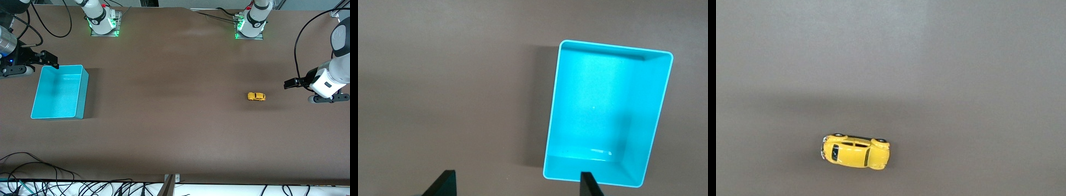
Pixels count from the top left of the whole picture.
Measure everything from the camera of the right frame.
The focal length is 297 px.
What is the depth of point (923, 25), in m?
0.443
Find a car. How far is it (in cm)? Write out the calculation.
Pixel: (855, 152)
Opposite edges: (820, 147), (889, 156)
Size in pixels = sqrt((889 - 820)**2 + (156 - 147)**2) = 70 px
Real size ~ 11.1 cm
Depth = focal length * real size / size in pixels = 297 * 11.1 / 70 = 47.1 cm
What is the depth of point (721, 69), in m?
0.458
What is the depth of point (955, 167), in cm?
49.6
